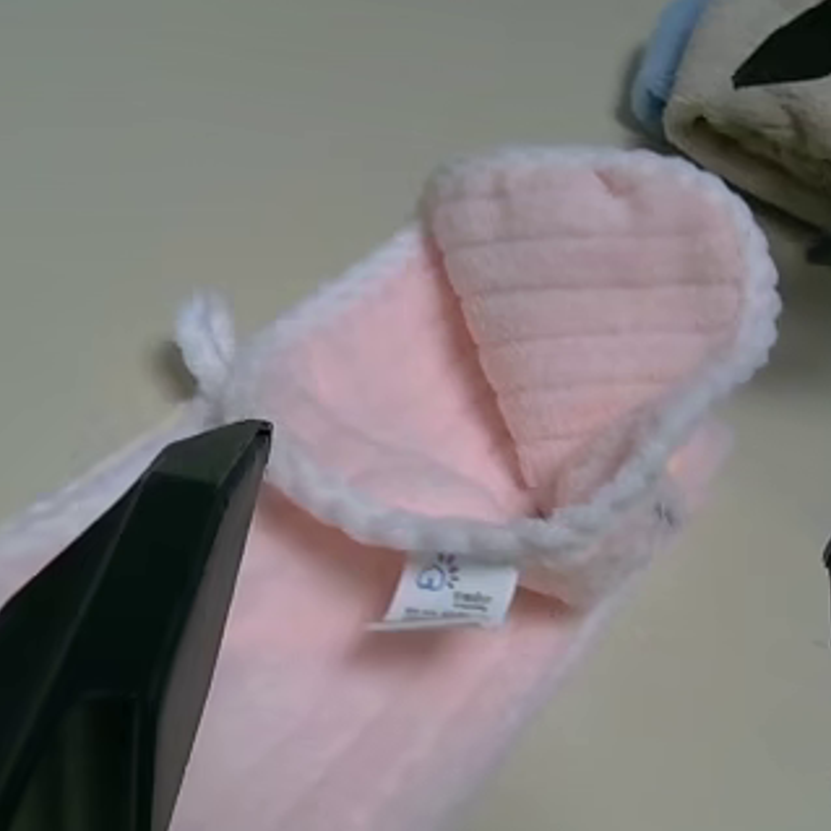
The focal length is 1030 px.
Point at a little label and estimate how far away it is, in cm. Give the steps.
Position in the image: (446, 592)
Edge pixels: (445, 553), (445, 626)
Size in the image = 626 - 553 = 73 px
Actual size ≈ 1.7 cm
Depth = focal length × actual size / size in the image = 1030 × 1.7 / 73 = 24.0 cm
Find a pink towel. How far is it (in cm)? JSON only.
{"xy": [579, 360], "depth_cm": 27.5}
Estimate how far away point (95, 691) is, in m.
0.077
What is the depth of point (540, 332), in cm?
27.8
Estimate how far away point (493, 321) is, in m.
0.283
